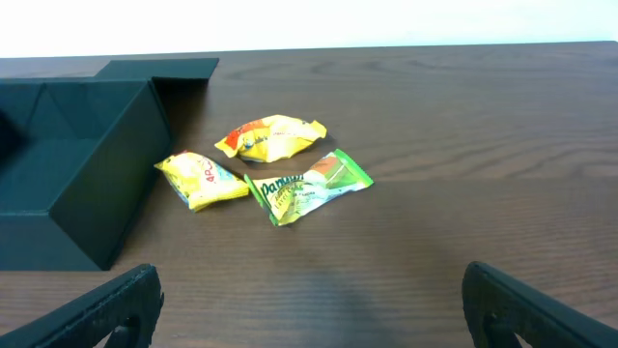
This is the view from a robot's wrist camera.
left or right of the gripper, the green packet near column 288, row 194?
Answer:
left
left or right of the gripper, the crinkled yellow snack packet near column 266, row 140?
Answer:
left
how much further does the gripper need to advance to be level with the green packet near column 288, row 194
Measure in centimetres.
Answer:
17.4 centimetres
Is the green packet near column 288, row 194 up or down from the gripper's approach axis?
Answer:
down
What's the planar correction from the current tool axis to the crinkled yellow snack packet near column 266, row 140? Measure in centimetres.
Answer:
4.4 centimetres to the left and 3.8 centimetres down
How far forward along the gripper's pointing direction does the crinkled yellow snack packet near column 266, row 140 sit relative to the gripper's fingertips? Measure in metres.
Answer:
0.251 metres
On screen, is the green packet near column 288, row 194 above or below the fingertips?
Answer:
above
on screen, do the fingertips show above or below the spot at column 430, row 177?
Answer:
below
